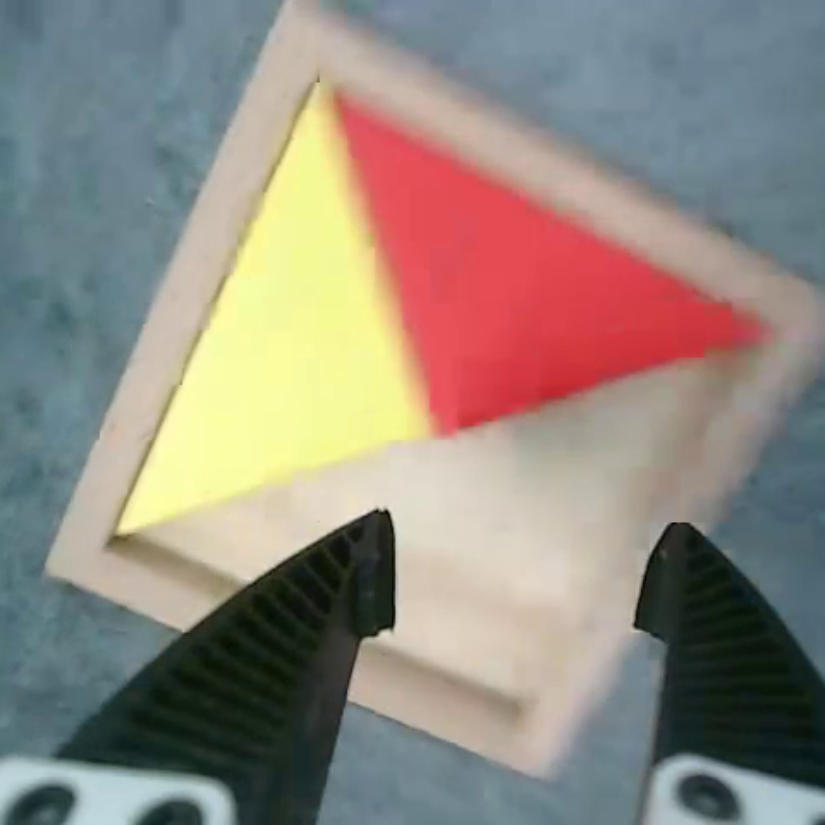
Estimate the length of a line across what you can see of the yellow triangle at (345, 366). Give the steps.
Physical span ≈ 4.7 cm
Edge pixels: (215, 308), (422, 401)
Apparent span = √((422 - 215)² + (401 - 308)²) = 227 px
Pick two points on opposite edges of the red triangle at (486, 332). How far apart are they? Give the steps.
Physical span ≈ 4.9 cm
Edge pixels: (437, 423), (552, 212)
Apparent span = √((552 - 437)² + (423 - 212)²) = 240 px
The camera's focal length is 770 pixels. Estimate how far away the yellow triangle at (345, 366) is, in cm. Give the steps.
Depth = focal length × physical span / apparent span = 770 × 4.7 / 227 = 15.9 cm
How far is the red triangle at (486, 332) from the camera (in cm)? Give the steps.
Depth = focal length × physical span / apparent span = 770 × 4.9 / 240 = 15.7 cm
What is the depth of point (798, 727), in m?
0.083
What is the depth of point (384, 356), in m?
0.162
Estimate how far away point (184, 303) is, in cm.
15.7
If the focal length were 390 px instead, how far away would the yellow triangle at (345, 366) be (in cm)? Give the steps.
Depth = focal length × physical span / apparent span = 390 × 4.7 / 227 = 8.1 cm
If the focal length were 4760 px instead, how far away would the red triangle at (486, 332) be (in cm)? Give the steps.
Depth = focal length × physical span / apparent span = 4760 × 4.9 / 240 = 97.2 cm
